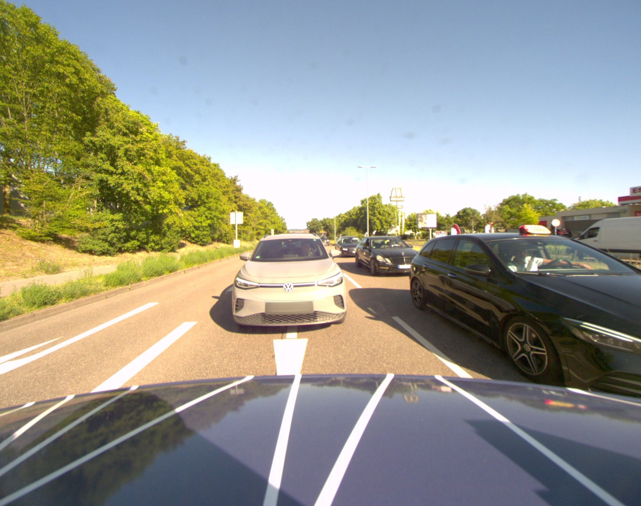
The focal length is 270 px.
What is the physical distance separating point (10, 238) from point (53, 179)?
5.59 meters

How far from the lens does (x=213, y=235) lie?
31.4 m

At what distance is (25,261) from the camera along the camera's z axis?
10266mm

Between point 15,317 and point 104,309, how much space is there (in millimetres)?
1704

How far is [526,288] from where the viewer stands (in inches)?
131

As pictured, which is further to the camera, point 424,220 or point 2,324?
point 424,220

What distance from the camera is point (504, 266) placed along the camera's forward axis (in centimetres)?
489

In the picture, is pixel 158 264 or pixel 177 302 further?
pixel 158 264

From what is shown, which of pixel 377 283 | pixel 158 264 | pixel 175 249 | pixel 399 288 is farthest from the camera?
pixel 175 249

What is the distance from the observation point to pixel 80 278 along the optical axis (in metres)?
9.80

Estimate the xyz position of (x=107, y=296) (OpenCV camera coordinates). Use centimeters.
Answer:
(-605, 124, 731)

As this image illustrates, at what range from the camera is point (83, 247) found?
12.9 meters

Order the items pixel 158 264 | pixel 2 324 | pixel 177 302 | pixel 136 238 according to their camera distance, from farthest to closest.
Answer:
pixel 136 238 → pixel 158 264 → pixel 177 302 → pixel 2 324

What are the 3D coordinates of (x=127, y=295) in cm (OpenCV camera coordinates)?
(-606, 133, 813)

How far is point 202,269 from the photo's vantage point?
14512 mm

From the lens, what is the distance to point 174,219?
1923 centimetres

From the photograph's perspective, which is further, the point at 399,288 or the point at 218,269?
the point at 218,269

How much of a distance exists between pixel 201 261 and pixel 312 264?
11515 mm

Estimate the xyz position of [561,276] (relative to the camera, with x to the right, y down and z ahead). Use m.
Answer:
(3.45, 0.33, 4.27)

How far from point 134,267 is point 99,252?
4491mm

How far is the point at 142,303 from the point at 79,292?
143 centimetres

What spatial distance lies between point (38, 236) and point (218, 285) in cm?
1028

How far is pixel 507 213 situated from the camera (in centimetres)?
6837
